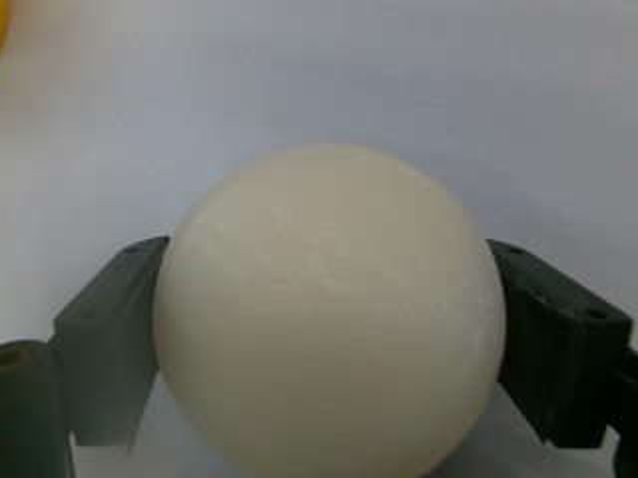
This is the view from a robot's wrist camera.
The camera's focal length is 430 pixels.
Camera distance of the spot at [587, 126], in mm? The camera is 129 mm from the spot at [587, 126].
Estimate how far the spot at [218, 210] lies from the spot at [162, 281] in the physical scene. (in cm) 1.6 cm
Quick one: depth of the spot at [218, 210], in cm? Its depth is about 7.1 cm.
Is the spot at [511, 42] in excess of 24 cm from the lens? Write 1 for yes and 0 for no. 0
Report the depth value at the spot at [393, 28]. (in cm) Somewhere near 14.1 cm.
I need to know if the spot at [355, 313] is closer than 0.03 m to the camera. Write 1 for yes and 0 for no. 0
